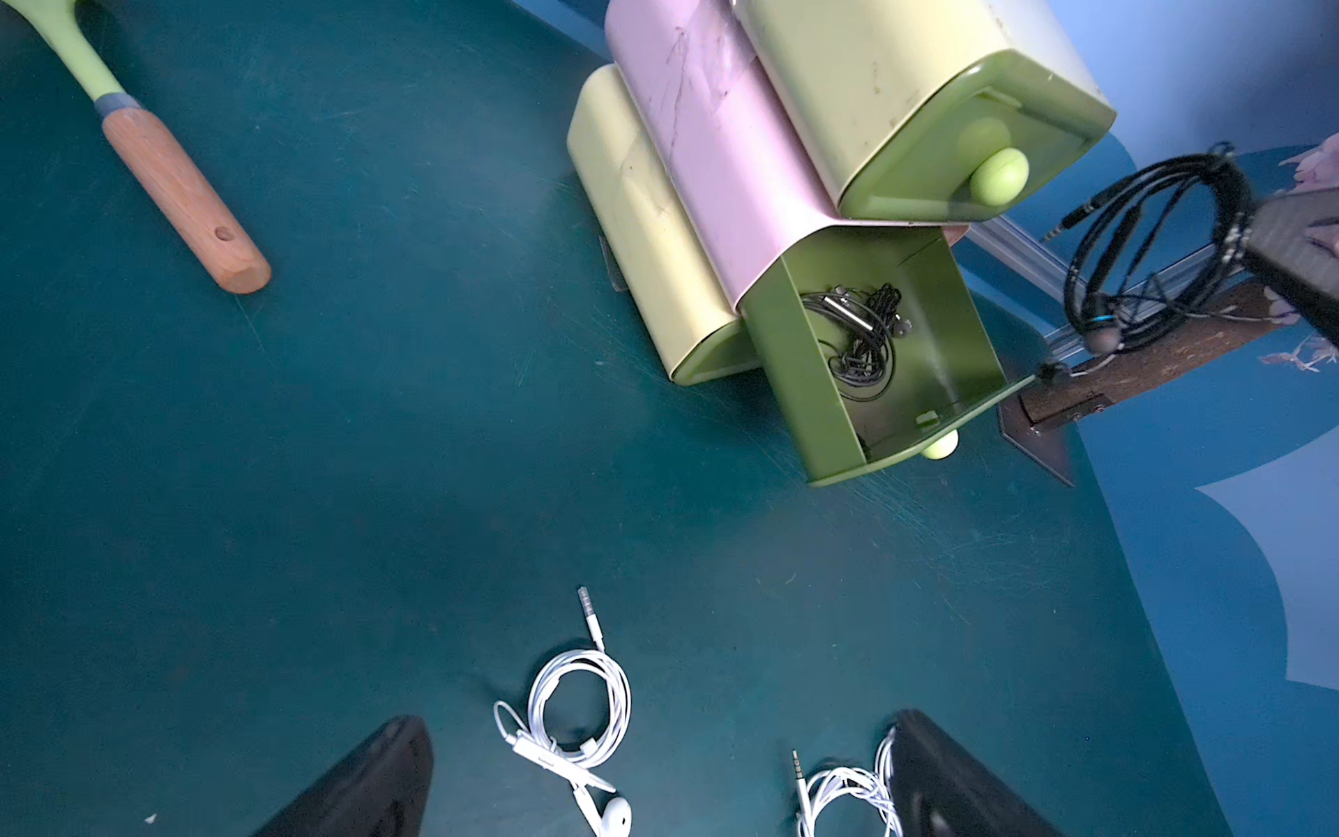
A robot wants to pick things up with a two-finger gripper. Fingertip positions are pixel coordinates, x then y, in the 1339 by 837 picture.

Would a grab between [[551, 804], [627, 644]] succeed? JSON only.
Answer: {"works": true}

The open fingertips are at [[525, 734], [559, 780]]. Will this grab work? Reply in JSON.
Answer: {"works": false, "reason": "too_narrow"}

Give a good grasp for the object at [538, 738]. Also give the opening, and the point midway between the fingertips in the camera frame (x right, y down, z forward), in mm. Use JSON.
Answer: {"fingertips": [[522, 813], [578, 712]], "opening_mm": 42, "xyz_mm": [-50, 136, 213]}

